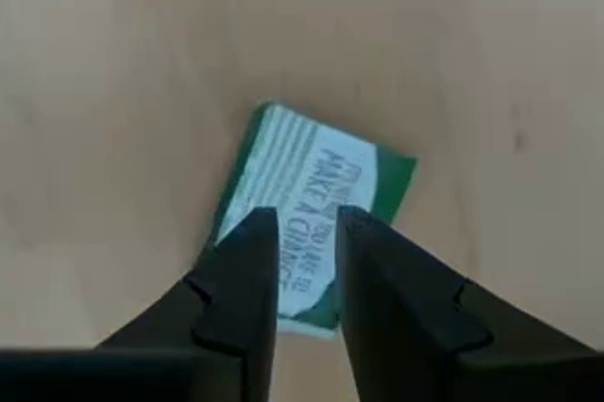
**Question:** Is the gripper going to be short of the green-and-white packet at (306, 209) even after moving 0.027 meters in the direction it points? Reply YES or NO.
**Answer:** NO

